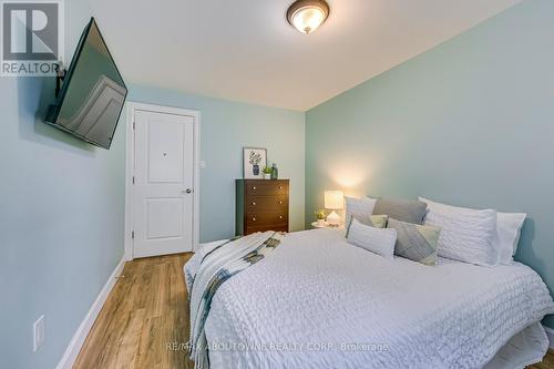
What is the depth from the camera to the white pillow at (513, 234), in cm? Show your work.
Edge pixels: (510, 212), (509, 263)
True size across the line of sight ≈ 36.0 cm
Size in pixels = sqrt((510 - 509)^2 + (263 - 212)^2) = 51 px
Focal length ≈ 230 px
Distance from the camera = focal length * true size / size in pixels = 230 * 36.0 / 51 = 162.4 cm
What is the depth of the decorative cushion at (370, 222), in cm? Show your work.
Edge pixels: (346, 226), (388, 216)
True size across the line of sight ≈ 38.2 cm
Size in pixels = sqrt((388 - 346)^2 + (226 - 216)^2) = 43 px
Distance from the camera = focal length * true size / size in pixels = 230 * 38.2 / 43 = 204.3 cm
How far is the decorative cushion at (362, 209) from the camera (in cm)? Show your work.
Edge pixels: (344, 201), (376, 201)
True size across the line of sight ≈ 33.8 cm
Size in pixels = 376 - 344 = 32 px
Distance from the camera = focal length * true size / size in pixels = 230 * 33.8 / 32 = 242.9 cm
